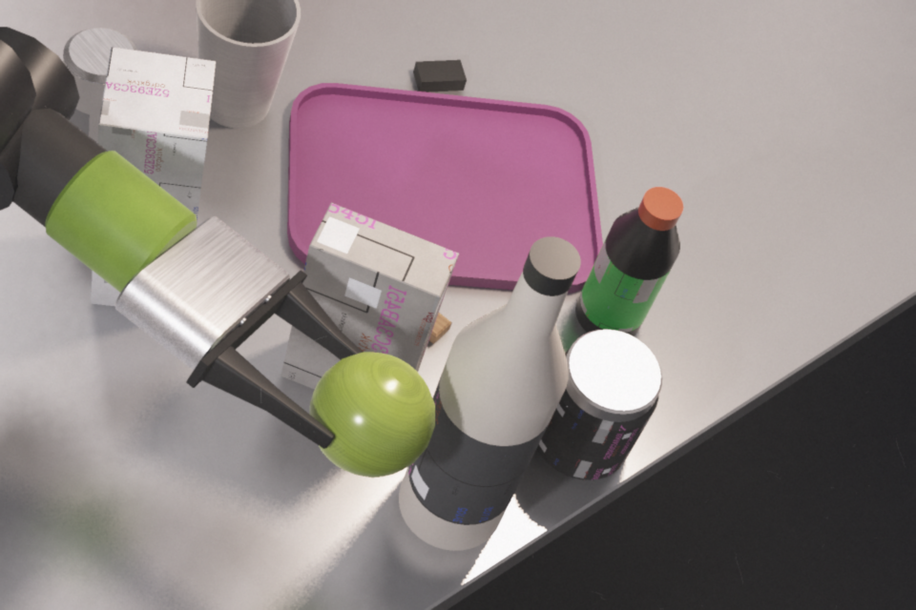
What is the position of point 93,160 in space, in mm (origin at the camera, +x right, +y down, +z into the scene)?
(-218, -86, 996)

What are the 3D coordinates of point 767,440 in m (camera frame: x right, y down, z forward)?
(0.394, 0.173, 2.119)

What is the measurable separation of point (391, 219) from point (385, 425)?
37.5cm

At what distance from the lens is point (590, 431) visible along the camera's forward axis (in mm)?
1165

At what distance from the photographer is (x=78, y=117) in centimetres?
121.0

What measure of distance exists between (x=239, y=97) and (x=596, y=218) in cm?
30.2

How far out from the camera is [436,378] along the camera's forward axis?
124.9cm

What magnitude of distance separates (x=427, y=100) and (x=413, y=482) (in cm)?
38.8

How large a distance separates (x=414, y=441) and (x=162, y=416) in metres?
0.270

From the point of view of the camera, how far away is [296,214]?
1305mm

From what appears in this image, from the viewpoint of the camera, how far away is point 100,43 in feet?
3.908

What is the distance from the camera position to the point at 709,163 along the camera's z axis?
143.0 centimetres

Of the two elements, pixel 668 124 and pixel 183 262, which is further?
pixel 668 124

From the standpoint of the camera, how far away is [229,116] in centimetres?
133.2

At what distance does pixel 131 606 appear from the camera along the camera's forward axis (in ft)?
3.606

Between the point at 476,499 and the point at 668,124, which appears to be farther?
the point at 668,124

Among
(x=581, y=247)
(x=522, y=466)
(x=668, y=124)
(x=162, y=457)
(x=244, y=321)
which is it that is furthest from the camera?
(x=668, y=124)
